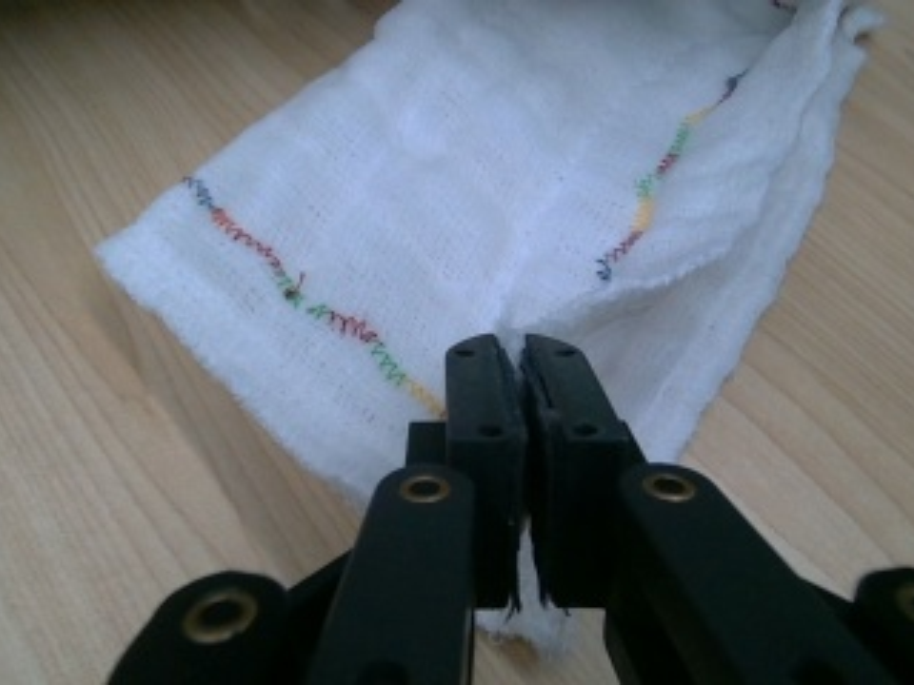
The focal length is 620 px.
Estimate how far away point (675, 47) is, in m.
0.213
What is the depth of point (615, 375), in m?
0.145
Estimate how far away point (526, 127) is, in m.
0.186
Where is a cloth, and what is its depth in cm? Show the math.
Pixel: (546, 169)
Edge pixels: (98, 251), (792, 251)
Size in the image = 792 - 98 = 694 px
True size ≈ 18.4 cm
Depth = focal length × true size / size in the image = 620 × 18.4 / 694 = 16.4 cm
